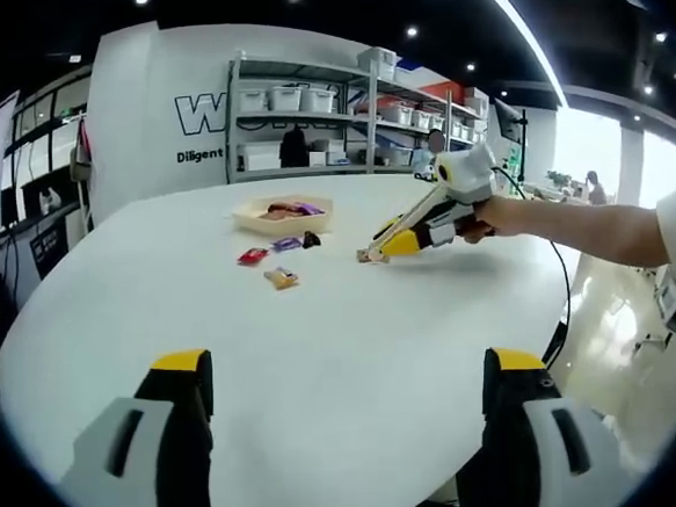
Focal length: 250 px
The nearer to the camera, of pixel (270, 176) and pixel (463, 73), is pixel (270, 176).
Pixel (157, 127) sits 1.72 meters from the camera.
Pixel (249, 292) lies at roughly 0.26 meters from the camera.
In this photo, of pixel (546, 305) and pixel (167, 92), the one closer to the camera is pixel (546, 305).
